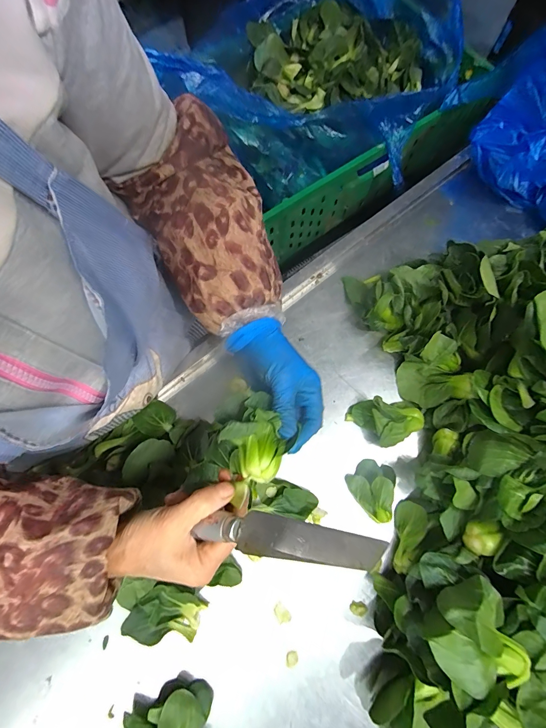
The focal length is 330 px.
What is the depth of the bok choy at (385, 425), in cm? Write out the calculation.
Endpoints: (345, 419), (424, 419)
Real span ~ 10.4 cm
Apparent span = 424 - 345 = 79 px
Distance = focal length * real span / apparent span = 330 * 10.4 / 79 = 43.4 cm
